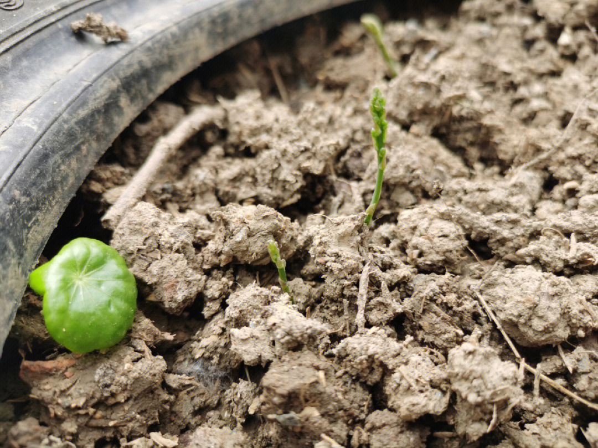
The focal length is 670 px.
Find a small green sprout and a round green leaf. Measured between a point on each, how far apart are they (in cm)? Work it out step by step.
Small green sprout: pixel (379, 147), depth ≈ 24.9 cm
Round green leaf: pixel (87, 295), depth ≈ 22.8 cm
Offset in the image plane ≈ 11.5 cm
Depth offset = 24.9 − 22.8 = 2.1 cm
Total distance = √(offset in the image plane² + depth offset²) = √(11.5² + 2.1²) = 11.7 cm
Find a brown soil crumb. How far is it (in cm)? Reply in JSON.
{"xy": [99, 28], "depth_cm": 28.3}
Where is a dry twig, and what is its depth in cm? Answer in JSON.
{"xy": [160, 159], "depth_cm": 29.0}
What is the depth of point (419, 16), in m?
0.40
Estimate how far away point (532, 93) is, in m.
0.32
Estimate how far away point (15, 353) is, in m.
0.24
